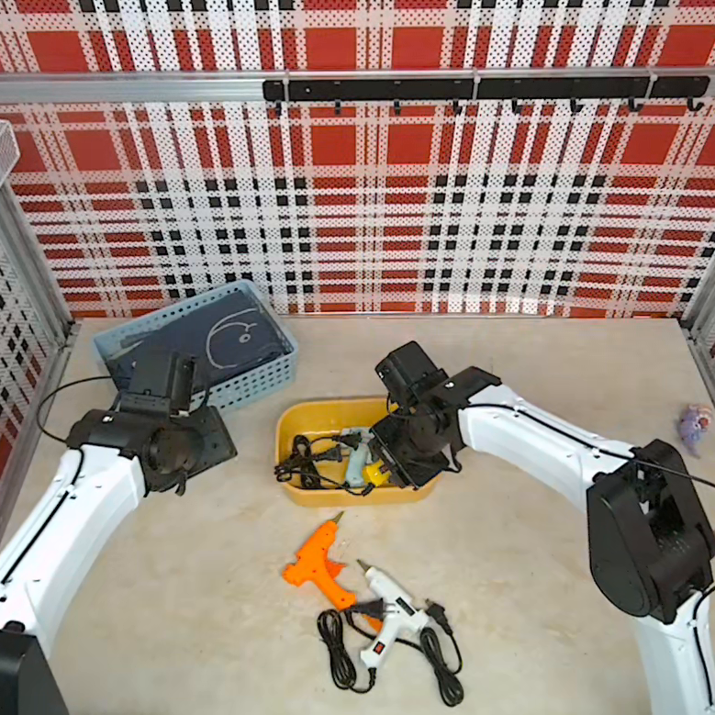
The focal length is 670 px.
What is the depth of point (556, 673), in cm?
86.2
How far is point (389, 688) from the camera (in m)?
0.83
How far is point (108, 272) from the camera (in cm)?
120.9
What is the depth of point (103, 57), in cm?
90.3
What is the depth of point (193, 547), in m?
0.95
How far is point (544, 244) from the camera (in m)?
1.18
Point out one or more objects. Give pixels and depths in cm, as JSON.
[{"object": "orange glue gun", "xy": [312, 564], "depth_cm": 92.6}, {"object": "white glue gun", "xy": [402, 614], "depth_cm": 87.0}, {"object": "black hook rail", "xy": [633, 87], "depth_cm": 89.7}]
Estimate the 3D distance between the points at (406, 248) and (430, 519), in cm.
47.8
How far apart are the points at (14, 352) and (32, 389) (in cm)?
9.3
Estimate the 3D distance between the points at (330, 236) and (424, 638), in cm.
66.7
